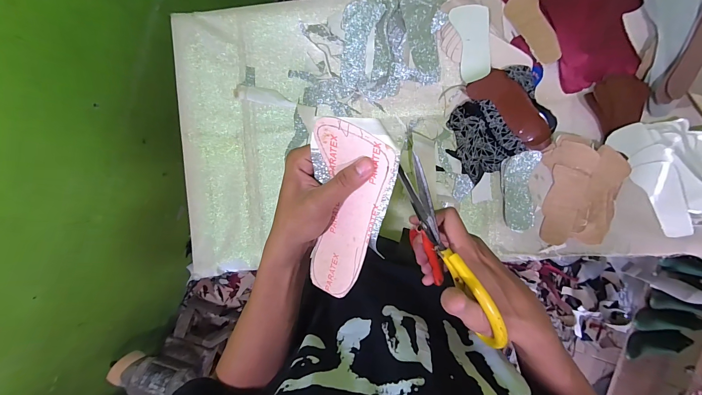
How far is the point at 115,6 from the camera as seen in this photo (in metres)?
0.716

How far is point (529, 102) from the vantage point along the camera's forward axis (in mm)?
597

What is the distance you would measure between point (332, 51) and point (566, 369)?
0.671 meters

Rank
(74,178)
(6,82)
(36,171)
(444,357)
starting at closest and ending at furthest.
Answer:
(444,357)
(6,82)
(36,171)
(74,178)

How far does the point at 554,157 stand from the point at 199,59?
81.8 centimetres

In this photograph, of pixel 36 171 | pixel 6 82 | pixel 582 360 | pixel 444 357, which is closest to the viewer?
pixel 444 357

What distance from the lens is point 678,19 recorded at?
0.574 meters

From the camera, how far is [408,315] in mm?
325

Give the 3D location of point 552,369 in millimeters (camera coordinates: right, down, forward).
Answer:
(187, 160, 276)

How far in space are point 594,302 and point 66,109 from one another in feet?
6.546

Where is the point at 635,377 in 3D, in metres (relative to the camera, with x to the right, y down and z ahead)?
(1.092, 0.690, 1.142)

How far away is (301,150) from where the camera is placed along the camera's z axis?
0.906 ft

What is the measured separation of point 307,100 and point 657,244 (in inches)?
32.54

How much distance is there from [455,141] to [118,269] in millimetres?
1134

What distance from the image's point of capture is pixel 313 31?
66.7 cm

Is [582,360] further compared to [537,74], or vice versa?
[582,360]

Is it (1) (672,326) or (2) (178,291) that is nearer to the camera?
(1) (672,326)

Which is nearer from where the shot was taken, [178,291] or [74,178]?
[74,178]

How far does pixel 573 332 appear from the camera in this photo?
1.367 m

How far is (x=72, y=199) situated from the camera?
2.548 feet

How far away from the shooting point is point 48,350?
0.845m

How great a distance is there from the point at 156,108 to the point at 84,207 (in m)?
0.350

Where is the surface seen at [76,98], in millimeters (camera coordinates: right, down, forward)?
(-648, -233, 700)
